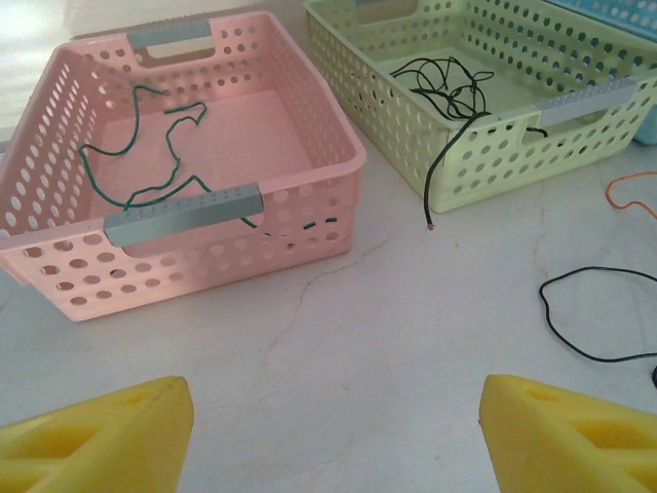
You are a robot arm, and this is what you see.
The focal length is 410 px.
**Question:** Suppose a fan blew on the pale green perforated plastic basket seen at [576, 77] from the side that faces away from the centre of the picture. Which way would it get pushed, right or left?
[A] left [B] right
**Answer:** A

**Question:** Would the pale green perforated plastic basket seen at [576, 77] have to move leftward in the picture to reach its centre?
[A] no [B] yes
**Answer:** B

